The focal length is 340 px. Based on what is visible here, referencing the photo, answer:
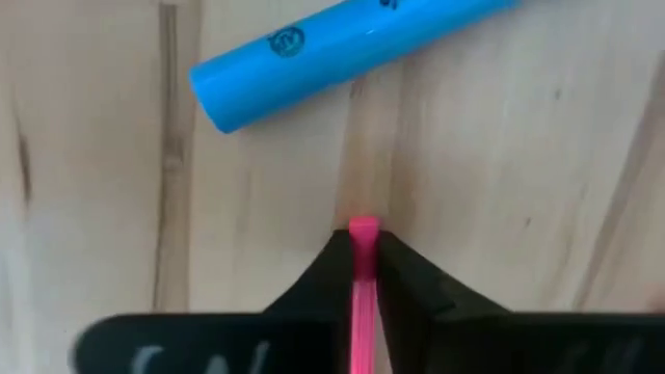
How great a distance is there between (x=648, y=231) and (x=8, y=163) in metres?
0.19

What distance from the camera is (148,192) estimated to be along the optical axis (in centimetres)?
9.2

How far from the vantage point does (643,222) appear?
0.11 meters

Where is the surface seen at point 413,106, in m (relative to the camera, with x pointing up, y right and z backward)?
(0.023, 0.022, -0.093)

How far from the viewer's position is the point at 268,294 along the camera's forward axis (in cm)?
10.5

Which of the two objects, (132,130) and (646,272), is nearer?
(132,130)

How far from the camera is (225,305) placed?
10.5cm

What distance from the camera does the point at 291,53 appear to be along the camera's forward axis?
0.241 ft

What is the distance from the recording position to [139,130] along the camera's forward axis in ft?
0.29

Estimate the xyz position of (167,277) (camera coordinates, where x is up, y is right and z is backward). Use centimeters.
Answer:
(-2.6, -5.0, -10.0)

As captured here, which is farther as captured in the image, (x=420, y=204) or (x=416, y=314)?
(x=420, y=204)

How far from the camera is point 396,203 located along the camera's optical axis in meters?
0.10

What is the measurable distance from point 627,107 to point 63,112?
157 mm

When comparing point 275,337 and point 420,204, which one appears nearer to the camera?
point 275,337

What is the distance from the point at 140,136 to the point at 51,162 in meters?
0.02

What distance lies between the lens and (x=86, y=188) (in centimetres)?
9.0

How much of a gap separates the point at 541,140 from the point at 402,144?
43 millimetres

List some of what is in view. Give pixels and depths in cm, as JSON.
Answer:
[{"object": "blue marker", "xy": [343, 52], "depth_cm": 7.5}]
